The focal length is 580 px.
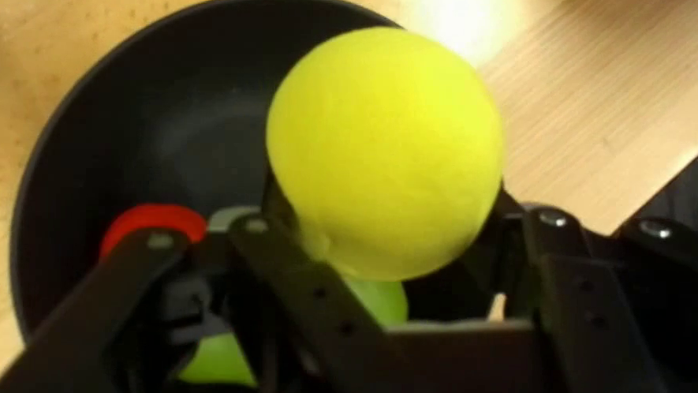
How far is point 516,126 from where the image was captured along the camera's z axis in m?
0.298

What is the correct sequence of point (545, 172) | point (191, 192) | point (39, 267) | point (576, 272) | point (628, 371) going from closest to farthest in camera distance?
1. point (628, 371)
2. point (576, 272)
3. point (39, 267)
4. point (191, 192)
5. point (545, 172)

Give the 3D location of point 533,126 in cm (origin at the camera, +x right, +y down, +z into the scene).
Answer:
(9.2, -3.6, 30.2)

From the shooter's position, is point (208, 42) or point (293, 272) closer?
point (293, 272)

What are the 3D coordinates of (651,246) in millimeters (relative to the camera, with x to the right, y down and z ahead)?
(59, 10, 122)

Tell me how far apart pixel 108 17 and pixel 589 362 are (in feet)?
0.677

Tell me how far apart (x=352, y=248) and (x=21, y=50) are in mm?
156

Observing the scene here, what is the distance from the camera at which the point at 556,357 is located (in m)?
0.086

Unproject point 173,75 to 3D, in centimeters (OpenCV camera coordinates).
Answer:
(-6.3, -4.4, 20.1)

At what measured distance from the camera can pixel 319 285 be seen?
0.313 ft

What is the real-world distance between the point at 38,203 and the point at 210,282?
83 millimetres

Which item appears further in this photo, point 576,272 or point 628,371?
point 576,272

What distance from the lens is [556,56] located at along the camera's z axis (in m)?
0.301

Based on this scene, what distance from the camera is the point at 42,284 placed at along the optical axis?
0.170m

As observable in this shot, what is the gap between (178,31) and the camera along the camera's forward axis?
181 millimetres

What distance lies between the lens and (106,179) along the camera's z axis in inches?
7.82

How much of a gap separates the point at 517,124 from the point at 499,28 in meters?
0.048

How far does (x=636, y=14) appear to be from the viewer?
0.317 m

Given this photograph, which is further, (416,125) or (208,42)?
(208,42)

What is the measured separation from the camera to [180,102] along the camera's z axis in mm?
217

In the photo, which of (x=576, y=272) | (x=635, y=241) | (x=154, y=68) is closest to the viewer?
(x=576, y=272)
